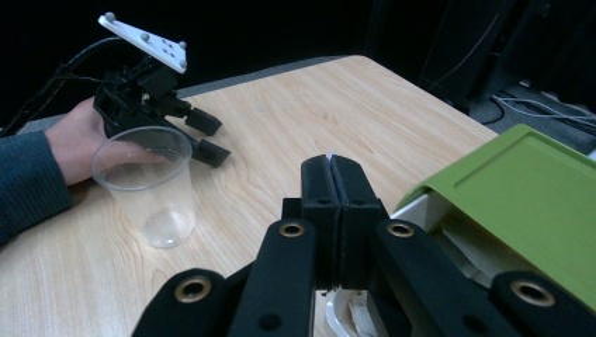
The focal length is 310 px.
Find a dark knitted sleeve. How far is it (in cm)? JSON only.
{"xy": [34, 190], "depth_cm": 26.0}
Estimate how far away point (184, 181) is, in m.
0.24
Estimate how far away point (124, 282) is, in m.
0.25
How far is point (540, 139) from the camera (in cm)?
22.0
